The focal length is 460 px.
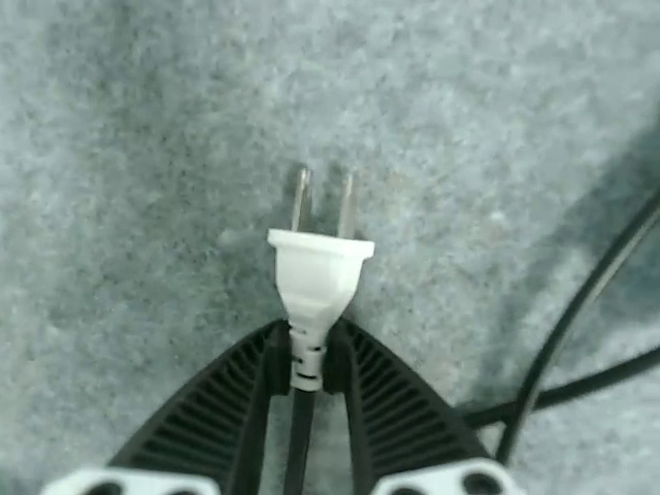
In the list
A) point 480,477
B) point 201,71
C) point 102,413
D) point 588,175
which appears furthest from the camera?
point 102,413

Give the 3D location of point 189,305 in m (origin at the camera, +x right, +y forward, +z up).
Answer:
(-0.043, 0.131, -0.016)

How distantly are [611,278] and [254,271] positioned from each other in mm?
84

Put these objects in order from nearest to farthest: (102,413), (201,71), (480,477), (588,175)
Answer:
(480,477), (588,175), (201,71), (102,413)

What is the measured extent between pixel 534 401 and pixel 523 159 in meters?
0.054

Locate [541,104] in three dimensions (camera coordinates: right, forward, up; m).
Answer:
(0.043, 0.102, 0.031)

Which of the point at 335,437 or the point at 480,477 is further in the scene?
the point at 335,437

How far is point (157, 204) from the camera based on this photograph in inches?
5.11

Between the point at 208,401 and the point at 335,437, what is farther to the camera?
the point at 335,437

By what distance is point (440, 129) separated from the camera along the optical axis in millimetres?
108

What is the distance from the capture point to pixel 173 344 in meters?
0.133

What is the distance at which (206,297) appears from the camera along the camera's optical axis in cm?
12.9

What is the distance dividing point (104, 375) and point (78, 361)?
0.033 ft

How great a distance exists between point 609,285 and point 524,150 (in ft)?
0.114

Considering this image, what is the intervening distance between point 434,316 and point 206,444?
2.27 inches

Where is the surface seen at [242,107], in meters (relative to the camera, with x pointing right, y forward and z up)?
(-0.026, 0.120, 0.036)

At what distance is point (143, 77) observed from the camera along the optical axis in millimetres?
126

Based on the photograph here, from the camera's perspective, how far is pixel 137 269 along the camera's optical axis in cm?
13.4

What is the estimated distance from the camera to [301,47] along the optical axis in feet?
0.374

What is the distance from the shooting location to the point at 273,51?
0.116 metres

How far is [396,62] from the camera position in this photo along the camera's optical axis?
0.358ft

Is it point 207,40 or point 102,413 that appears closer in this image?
point 207,40
